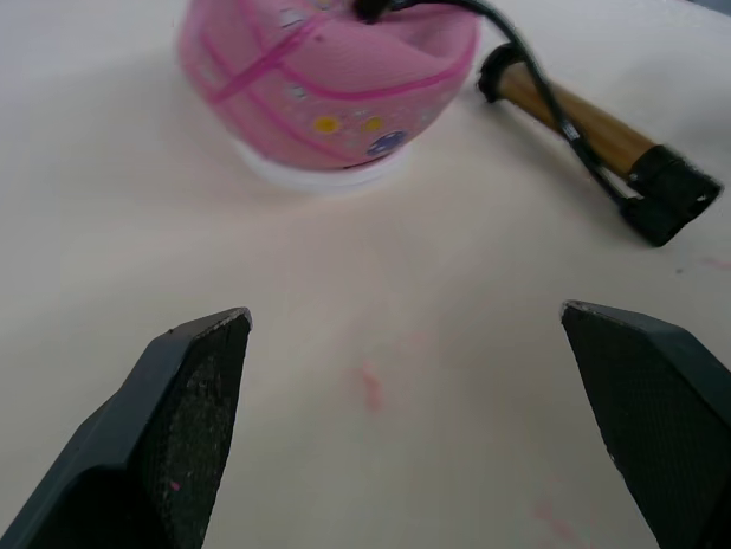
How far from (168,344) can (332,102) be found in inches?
6.12

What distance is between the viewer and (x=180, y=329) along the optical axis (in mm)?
80

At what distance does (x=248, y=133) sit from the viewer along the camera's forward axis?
0.750 ft

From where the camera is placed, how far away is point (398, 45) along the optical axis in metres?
0.191

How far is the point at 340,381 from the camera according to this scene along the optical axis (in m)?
0.182

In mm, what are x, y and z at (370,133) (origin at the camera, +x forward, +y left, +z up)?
(228, -3, 69)

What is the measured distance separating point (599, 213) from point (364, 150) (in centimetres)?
14.2

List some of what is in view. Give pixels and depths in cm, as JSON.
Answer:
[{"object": "ball", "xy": [329, 72], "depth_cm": 18.5}]

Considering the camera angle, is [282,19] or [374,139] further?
[374,139]

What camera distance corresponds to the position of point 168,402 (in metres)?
0.061

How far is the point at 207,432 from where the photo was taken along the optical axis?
75 millimetres

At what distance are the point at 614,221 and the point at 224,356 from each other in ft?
0.830

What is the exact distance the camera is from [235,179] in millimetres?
259

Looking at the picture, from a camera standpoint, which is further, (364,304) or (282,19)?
(364,304)

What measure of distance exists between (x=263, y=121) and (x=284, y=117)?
0.038ft

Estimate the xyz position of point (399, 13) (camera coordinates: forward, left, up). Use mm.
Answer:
(235, -17, 133)

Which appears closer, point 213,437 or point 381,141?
point 213,437

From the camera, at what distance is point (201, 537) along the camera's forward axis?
0.231 feet
